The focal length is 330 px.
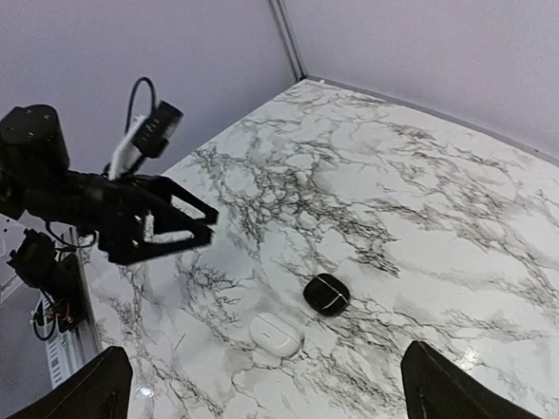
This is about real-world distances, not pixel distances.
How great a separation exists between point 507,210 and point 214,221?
0.390 metres

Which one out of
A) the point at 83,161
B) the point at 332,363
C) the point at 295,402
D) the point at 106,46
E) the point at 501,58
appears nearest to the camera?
the point at 295,402

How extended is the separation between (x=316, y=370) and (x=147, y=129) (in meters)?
0.303

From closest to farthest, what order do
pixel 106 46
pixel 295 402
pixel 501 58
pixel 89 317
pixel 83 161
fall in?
pixel 295 402 → pixel 501 58 → pixel 89 317 → pixel 106 46 → pixel 83 161

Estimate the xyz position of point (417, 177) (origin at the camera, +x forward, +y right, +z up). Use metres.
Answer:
(0.475, 0.214, 0.049)

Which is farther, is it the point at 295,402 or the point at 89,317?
the point at 89,317

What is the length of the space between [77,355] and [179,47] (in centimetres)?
67.0

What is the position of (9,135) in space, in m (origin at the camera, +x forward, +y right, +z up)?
(0.209, -0.232, 0.063)

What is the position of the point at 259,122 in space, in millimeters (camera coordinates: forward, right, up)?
(742, -47, 203)

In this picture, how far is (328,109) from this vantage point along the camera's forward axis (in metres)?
0.686

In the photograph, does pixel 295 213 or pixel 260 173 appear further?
pixel 260 173

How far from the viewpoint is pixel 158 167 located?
0.763 m

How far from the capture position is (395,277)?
14.85 inches

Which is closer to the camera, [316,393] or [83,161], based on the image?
[316,393]

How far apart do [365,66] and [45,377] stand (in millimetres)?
891

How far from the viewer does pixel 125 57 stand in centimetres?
60.6

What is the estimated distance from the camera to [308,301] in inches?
14.77

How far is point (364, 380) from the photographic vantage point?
1.001 feet

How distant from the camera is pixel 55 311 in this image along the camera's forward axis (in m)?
0.485

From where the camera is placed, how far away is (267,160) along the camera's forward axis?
2.038ft

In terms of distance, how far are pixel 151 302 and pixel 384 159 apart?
1.444ft

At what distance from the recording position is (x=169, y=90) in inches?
27.68

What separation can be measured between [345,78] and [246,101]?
0.267m
